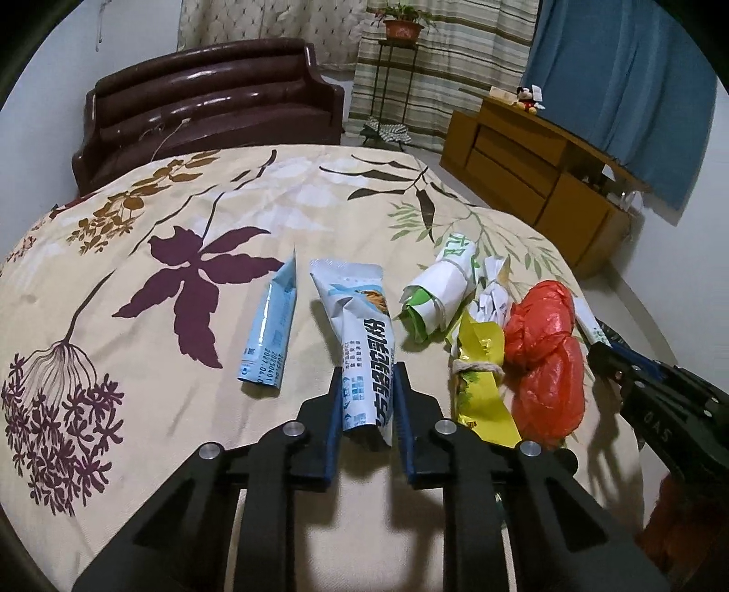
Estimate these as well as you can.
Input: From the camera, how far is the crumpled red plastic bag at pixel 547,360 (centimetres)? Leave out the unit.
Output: 11.7
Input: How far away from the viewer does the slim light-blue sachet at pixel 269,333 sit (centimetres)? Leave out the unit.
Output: 13.3
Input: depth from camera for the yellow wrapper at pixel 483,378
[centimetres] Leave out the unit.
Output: 11.8
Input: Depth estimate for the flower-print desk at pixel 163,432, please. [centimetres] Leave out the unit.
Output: 9.8
